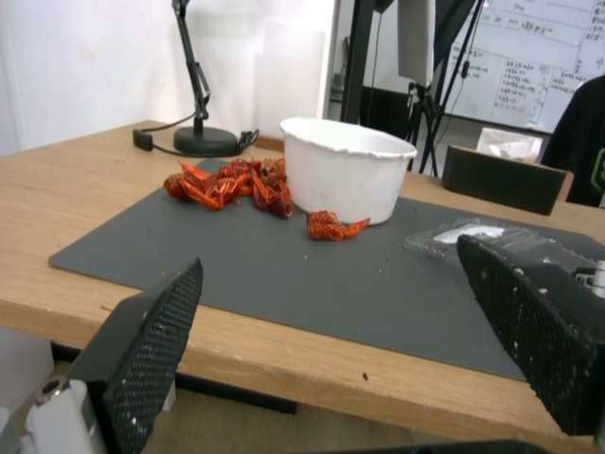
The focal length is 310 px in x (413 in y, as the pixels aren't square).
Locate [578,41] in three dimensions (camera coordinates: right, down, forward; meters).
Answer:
(2.045, -1.032, 2.189)

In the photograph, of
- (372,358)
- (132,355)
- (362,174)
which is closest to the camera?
(132,355)

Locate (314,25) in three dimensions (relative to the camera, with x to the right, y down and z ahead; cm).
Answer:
(4.3, -38.1, 75.5)

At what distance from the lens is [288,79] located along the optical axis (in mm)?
749

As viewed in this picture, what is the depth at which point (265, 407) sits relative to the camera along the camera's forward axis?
3.715ft

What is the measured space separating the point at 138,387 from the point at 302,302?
0.754 feet

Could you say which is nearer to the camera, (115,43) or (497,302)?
(497,302)

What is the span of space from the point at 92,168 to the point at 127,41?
0.451 meters

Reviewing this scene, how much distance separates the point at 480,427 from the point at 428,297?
0.127 metres

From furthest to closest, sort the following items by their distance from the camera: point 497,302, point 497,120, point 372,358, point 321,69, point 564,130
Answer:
point 497,120
point 564,130
point 321,69
point 372,358
point 497,302

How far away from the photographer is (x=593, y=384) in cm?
6.8

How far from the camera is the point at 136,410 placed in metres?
0.076

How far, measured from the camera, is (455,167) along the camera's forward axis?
2.307 ft

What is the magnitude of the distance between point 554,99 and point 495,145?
7.507 ft

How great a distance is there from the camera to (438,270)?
0.394 m

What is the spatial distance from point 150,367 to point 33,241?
0.342 meters

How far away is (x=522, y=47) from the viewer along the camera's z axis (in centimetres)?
222.9

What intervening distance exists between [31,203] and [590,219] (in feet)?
3.514

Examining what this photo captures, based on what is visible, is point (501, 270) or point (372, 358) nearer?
point (501, 270)

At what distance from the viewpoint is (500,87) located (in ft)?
7.616

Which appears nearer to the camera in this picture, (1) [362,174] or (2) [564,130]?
(1) [362,174]

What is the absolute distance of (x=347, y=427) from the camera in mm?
1122

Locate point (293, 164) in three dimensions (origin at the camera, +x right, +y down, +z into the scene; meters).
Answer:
(-0.007, -0.076, 0.469)
